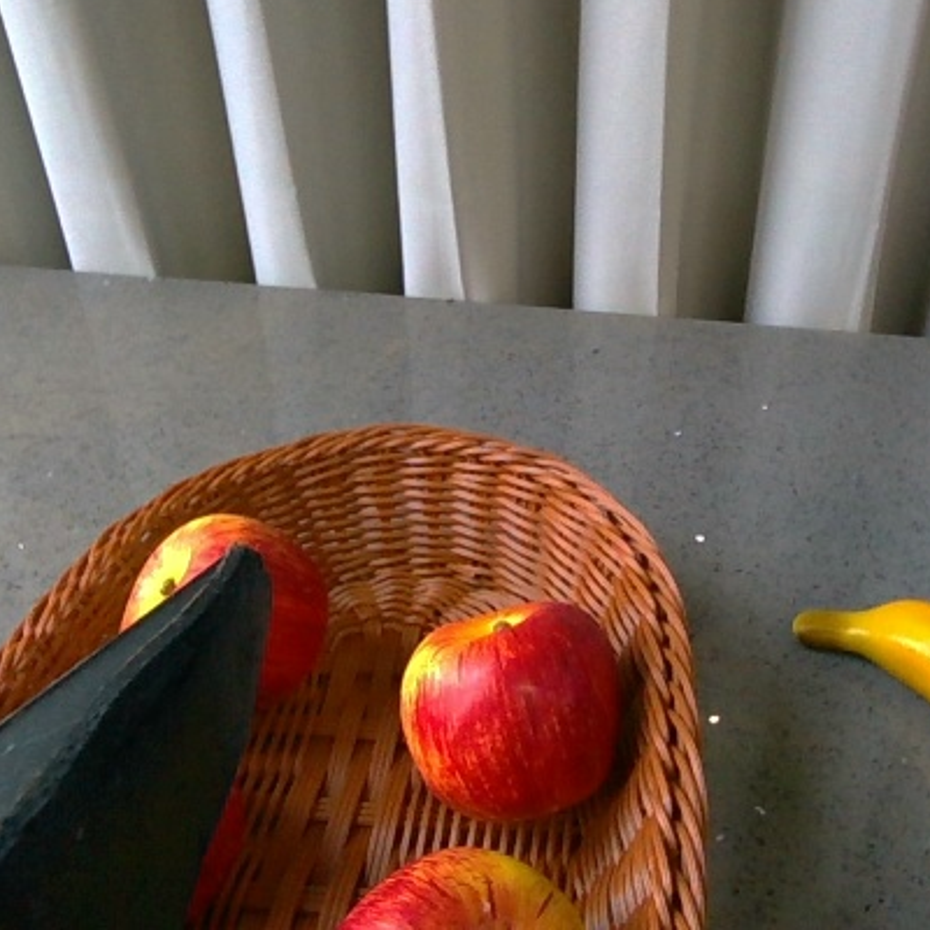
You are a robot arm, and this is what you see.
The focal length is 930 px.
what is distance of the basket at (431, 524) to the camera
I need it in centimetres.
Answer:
43.4 centimetres
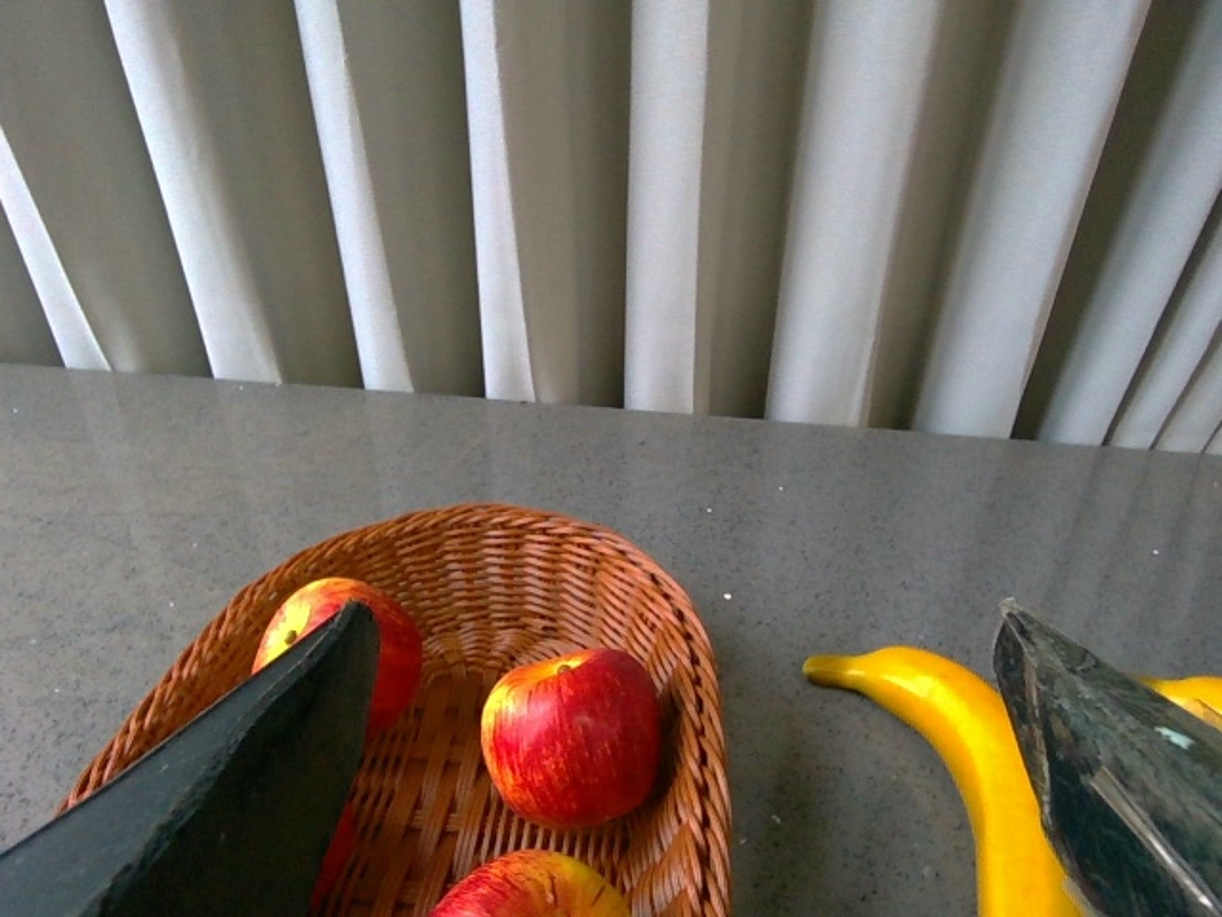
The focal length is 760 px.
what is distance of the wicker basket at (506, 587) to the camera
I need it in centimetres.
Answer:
43.4 centimetres
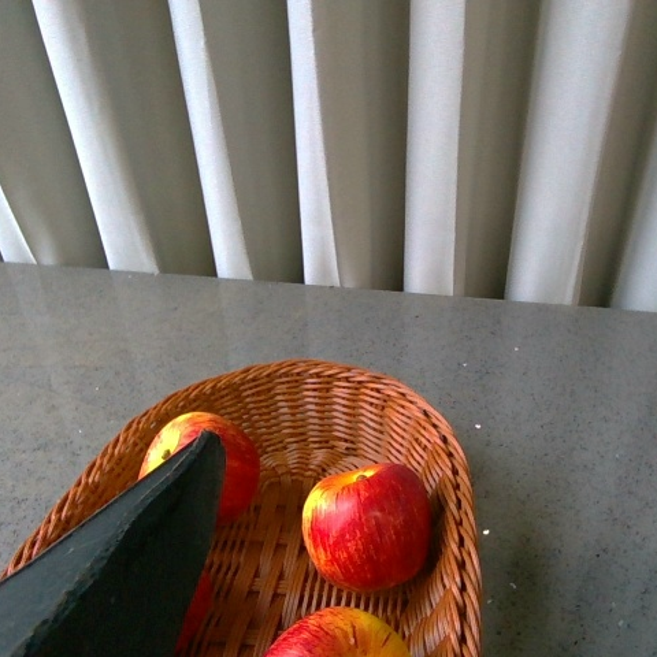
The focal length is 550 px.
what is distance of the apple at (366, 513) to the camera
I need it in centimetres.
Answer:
28.5 centimetres
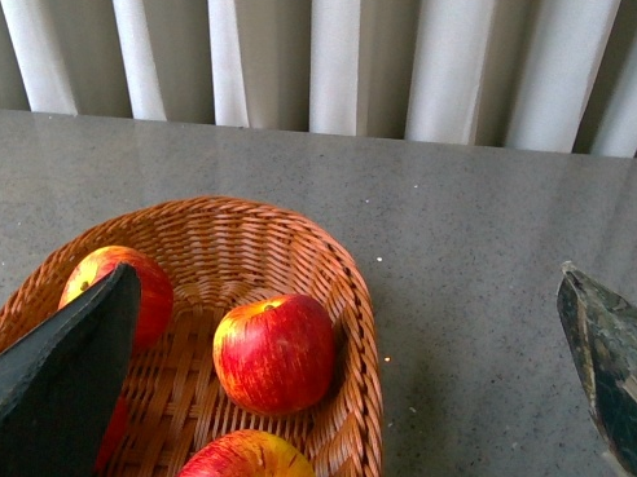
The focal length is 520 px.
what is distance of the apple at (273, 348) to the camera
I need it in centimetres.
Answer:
28.4 centimetres
